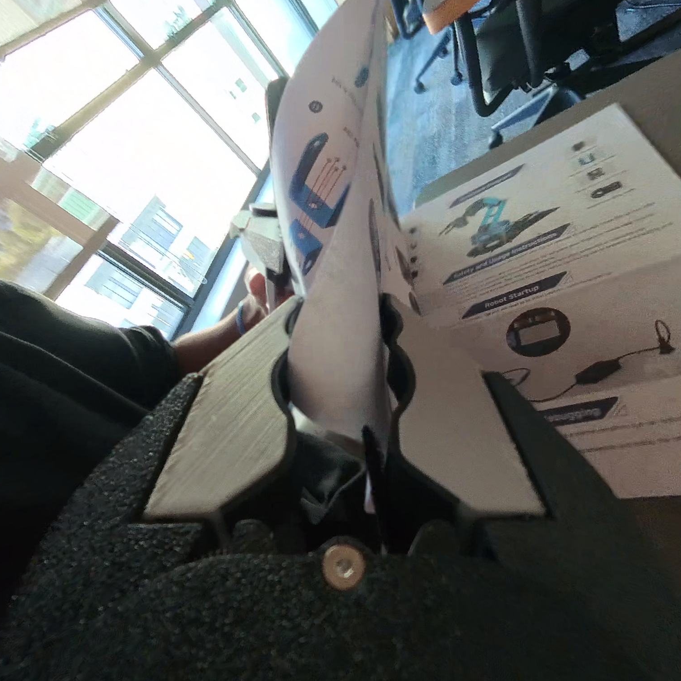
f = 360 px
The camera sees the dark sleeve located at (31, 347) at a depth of twenty-nine centimetres.
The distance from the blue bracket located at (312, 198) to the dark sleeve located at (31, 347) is twenty-nine centimetres.
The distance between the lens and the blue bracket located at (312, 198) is twelve centimetres.
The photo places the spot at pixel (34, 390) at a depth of twenty-seven centimetres.
